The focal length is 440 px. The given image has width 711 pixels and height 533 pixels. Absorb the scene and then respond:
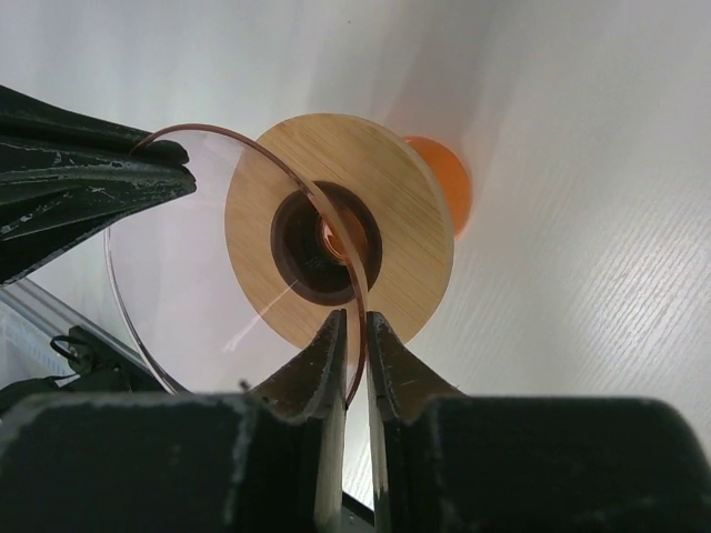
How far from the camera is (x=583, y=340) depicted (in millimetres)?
301

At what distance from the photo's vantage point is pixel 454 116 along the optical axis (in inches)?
11.78

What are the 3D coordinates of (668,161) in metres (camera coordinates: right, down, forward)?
(0.182, -0.064, 0.254)

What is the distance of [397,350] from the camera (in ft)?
0.340

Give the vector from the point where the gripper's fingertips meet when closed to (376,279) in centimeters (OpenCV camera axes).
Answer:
(0.8, -1.3, 5.0)

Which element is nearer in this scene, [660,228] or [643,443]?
[643,443]

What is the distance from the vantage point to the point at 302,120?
0.194 m

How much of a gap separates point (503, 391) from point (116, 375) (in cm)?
45.4

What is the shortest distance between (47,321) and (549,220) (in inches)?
25.59

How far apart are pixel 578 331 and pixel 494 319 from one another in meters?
0.057

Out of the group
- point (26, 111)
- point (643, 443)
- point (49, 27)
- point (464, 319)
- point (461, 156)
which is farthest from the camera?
point (49, 27)

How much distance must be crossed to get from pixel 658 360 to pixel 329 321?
26.1cm

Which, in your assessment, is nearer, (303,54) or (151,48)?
(303,54)

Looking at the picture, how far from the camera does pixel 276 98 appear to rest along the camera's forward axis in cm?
35.5

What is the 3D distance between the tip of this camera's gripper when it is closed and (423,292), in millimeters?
56

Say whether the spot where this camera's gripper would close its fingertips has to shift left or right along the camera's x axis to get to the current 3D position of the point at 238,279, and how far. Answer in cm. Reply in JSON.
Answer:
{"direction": "left", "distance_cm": 5.9}

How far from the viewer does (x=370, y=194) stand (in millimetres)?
190

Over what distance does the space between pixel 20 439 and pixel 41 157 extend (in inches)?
4.71

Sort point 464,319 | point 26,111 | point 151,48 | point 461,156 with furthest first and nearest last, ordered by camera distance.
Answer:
point 151,48, point 464,319, point 461,156, point 26,111

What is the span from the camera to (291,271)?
213 millimetres

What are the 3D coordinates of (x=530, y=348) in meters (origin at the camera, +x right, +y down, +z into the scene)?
(0.125, 0.058, 0.319)

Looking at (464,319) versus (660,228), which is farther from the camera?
(464,319)

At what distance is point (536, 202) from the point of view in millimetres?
291

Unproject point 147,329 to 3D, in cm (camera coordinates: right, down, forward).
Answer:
(-9.9, 2.8, 20.1)

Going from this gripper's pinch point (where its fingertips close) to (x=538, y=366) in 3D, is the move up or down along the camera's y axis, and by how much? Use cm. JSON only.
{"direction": "down", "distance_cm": 5.5}

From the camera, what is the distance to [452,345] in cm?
34.5

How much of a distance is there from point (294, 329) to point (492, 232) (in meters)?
0.166
